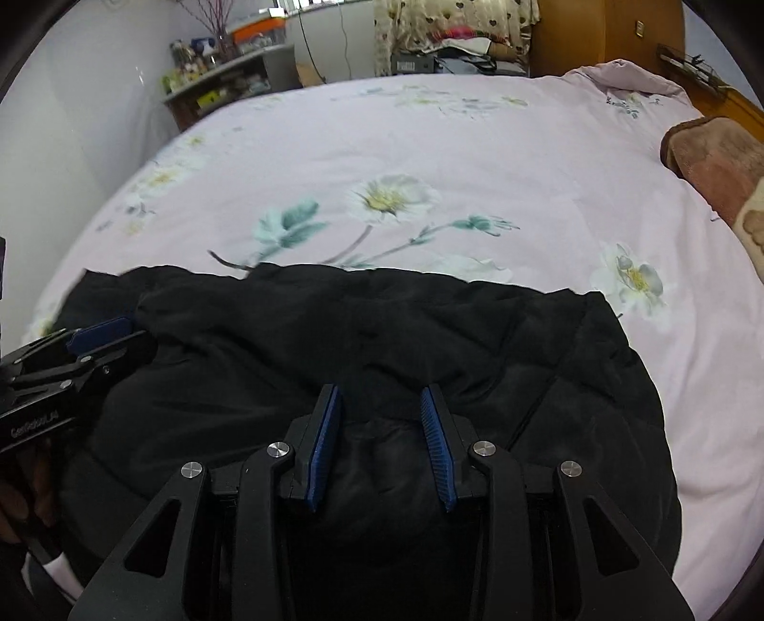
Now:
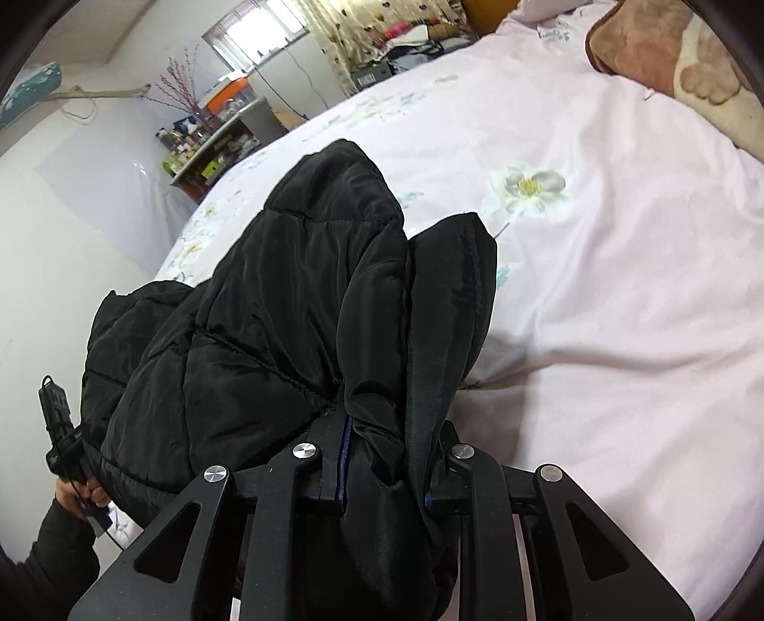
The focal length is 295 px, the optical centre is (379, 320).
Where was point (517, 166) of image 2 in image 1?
[625, 248]
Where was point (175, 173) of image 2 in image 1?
[171, 91]
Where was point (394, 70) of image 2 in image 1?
[438, 69]
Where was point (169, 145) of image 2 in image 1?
[178, 61]
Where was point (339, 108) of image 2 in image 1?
[379, 81]
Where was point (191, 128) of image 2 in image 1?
[207, 50]
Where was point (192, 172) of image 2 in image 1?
[188, 96]
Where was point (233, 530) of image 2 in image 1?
on the gripper
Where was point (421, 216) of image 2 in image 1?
[520, 257]
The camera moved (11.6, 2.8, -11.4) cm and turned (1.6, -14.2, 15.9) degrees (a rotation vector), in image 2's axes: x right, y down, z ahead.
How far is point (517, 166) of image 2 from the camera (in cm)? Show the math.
In image 1: (625, 248)
Lens distortion: too large to triangulate
Depth by eye: about 27.3 cm
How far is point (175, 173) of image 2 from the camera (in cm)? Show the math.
In image 1: (171, 91)
Lens distortion: too large to triangulate
Depth by eye: about 142.4 cm
